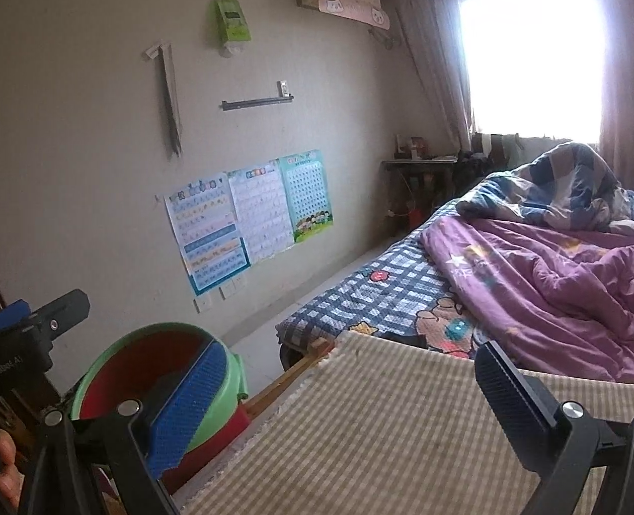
Of the surface at (x=163, y=120) and the surface at (x=347, y=62), the more distant from the viewpoint is the surface at (x=347, y=62).
The surface at (x=576, y=132) sits 172cm from the camera.
In camera coordinates, the surface at (x=379, y=53) has a depth of 246cm.
From where the picture was taken, the surface at (x=530, y=244) is about 110cm away.
